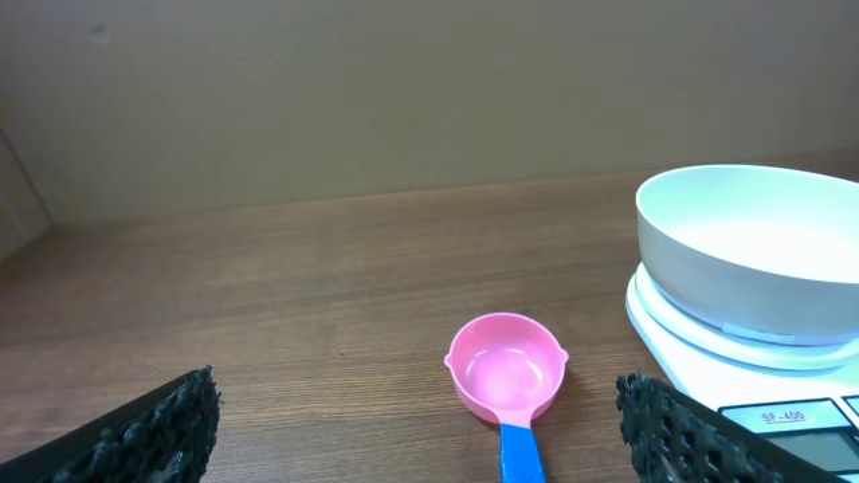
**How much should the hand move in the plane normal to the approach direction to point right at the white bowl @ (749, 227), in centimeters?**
right by 26.6 centimeters, then down by 7.4 centimeters

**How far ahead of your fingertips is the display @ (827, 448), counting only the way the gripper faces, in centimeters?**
8.9 centimeters

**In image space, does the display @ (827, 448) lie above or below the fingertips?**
below

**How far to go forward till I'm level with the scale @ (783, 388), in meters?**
0.125 meters

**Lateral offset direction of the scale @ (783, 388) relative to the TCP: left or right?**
right

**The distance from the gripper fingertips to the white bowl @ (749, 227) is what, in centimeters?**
37.9 centimeters

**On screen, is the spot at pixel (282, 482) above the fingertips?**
no

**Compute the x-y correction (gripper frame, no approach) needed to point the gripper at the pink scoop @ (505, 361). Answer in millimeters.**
right by 54 millimeters, then down by 143 millimeters

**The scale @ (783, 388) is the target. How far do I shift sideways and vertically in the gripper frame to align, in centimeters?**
right by 21.4 centimeters, then down by 12.1 centimeters

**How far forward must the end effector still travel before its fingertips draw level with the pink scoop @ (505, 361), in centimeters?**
17.4 centimeters

